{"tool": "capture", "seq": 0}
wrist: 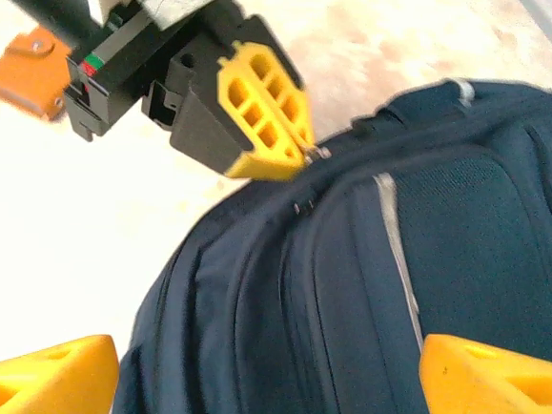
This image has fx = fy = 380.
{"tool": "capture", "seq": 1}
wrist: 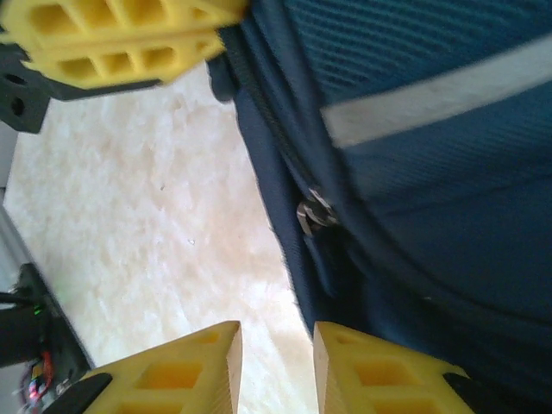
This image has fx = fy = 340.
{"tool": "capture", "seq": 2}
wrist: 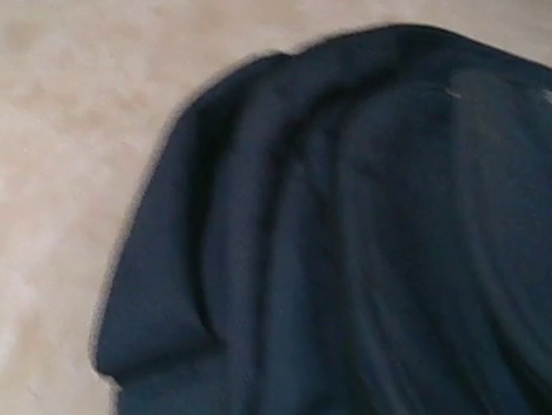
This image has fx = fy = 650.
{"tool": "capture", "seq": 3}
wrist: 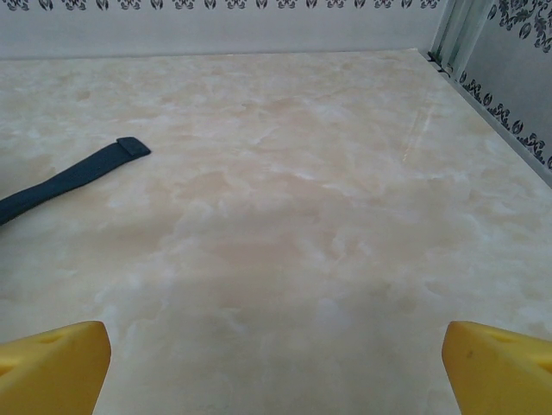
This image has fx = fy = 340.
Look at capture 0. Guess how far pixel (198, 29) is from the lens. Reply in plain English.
About 15.4 centimetres from the camera.

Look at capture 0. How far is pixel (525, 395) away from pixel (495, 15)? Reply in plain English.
Close to 52.6 centimetres.

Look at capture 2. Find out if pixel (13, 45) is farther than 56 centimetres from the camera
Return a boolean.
false

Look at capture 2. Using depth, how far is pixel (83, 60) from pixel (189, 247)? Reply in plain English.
Around 15.9 centimetres, point to point.

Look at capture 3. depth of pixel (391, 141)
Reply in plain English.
Somewhere near 28.4 centimetres.

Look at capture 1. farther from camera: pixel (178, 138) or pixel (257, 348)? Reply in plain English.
Pixel (178, 138), I'd say.

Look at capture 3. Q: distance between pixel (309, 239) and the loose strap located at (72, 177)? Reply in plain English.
Roughly 17.4 centimetres in a straight line.

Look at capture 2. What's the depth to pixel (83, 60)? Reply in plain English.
Approximately 32.2 centimetres.

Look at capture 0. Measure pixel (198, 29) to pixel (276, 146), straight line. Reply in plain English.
Approximately 5.9 centimetres.

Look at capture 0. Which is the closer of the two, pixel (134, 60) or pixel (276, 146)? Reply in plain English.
It's pixel (134, 60).

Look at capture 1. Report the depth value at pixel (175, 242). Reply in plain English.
The depth is 26.1 centimetres.

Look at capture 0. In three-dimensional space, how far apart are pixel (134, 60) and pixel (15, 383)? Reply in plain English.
I'd say 11.1 centimetres.

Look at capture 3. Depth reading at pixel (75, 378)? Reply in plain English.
Estimated at 7.9 centimetres.

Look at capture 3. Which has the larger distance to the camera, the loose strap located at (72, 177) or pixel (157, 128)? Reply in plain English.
Pixel (157, 128), by depth.

